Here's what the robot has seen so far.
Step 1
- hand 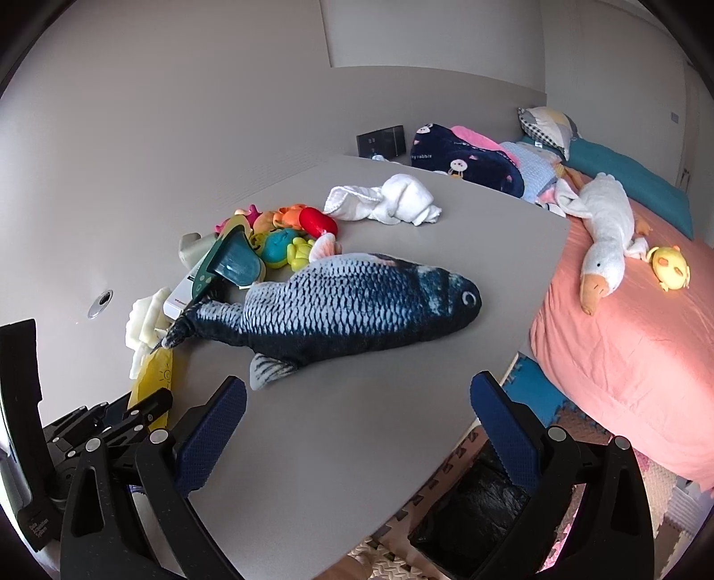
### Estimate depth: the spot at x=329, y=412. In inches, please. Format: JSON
{"value_in": 6.8}

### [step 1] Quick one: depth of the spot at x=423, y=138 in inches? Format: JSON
{"value_in": 23.8}

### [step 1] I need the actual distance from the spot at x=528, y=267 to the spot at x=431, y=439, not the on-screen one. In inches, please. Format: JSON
{"value_in": 8.0}

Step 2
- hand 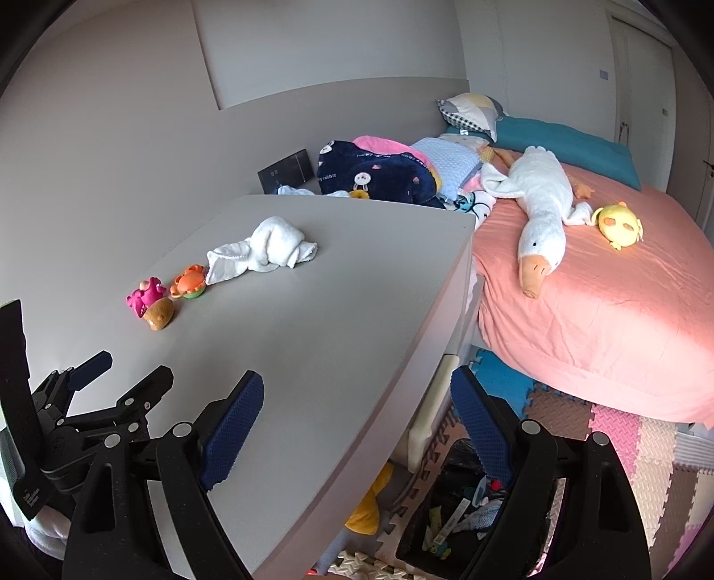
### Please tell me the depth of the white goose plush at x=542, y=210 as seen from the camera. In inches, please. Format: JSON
{"value_in": 25.9}

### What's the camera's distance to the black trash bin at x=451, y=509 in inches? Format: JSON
{"value_in": 23.1}

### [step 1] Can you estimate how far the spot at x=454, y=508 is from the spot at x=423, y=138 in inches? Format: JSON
{"value_in": 36.3}

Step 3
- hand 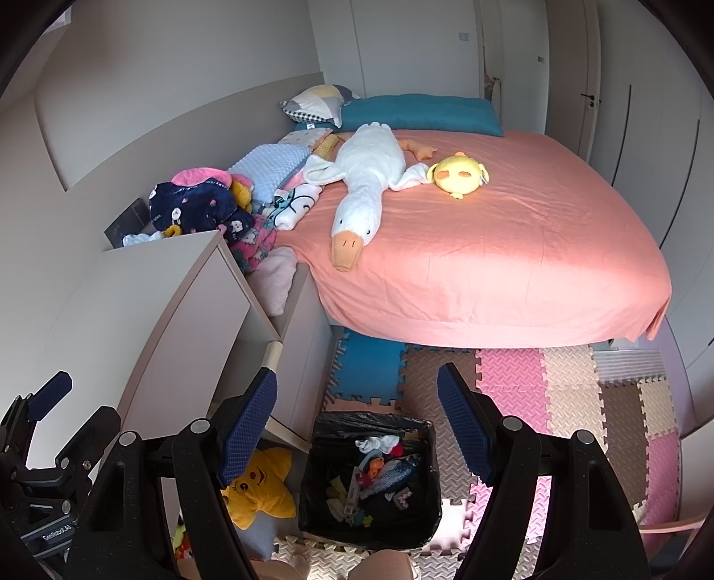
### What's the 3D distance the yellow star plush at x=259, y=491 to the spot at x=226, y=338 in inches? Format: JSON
{"value_in": 23.2}

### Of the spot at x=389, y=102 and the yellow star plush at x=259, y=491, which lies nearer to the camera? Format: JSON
{"value": "yellow star plush at x=259, y=491"}

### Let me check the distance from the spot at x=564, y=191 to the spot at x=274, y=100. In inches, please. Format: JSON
{"value_in": 65.7}

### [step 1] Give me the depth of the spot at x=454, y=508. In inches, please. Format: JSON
{"value_in": 18.9}

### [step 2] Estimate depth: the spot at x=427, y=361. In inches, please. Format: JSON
{"value_in": 11.6}

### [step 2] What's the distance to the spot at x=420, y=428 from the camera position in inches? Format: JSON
{"value_in": 17.8}

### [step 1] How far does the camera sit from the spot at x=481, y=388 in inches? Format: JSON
{"value_in": 3.9}

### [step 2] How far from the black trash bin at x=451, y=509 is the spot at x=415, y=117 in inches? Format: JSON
{"value_in": 63.6}

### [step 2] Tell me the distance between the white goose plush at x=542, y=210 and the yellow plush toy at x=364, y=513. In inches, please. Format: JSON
{"value_in": 41.2}

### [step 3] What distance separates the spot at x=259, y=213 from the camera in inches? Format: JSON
{"value_in": 32.7}

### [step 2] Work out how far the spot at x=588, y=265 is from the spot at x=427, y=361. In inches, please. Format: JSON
{"value_in": 27.0}

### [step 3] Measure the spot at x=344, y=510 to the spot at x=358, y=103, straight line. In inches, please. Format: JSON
{"value_in": 84.4}

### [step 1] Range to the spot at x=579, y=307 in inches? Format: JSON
{"value_in": 22.4}

